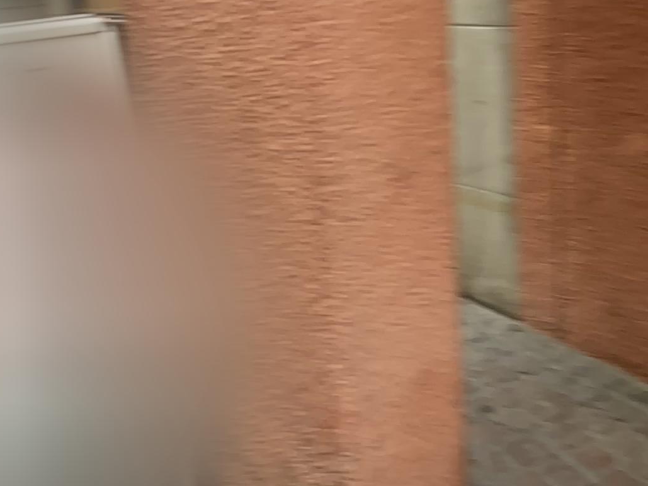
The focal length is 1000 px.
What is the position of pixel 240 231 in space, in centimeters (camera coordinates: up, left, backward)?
(2, 15, -183)

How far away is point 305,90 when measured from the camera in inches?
65.1

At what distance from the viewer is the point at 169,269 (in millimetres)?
2115

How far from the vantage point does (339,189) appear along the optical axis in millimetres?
1706

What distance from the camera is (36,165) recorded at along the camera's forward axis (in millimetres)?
2037

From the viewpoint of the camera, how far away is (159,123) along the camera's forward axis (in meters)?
1.98

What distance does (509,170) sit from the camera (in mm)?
2928

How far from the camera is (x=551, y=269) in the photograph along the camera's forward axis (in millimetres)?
2887

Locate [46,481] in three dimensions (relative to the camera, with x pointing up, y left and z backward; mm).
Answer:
(-578, 670, -2415)

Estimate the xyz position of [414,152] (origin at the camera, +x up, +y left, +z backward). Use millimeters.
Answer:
(164, -162, -1813)

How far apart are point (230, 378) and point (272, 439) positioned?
0.15 meters

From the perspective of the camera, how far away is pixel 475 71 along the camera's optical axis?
116 inches

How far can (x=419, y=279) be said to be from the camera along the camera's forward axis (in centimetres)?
189
